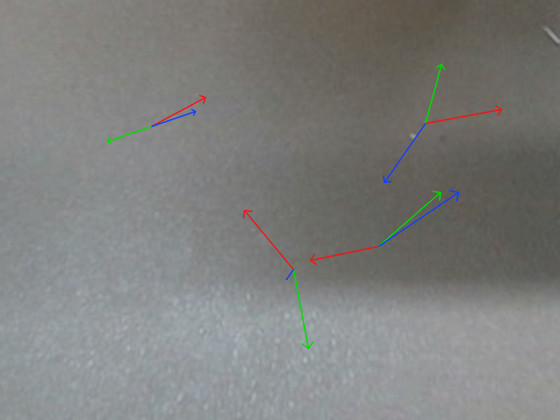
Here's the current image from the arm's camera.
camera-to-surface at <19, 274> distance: 164 millimeters
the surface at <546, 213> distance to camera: 155 millimeters
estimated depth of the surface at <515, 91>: 157 millimeters
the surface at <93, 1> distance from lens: 168 millimeters
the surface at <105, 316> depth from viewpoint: 162 millimeters
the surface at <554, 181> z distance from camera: 155 millimeters
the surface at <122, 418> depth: 159 millimeters
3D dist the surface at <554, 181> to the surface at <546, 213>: 6 millimeters
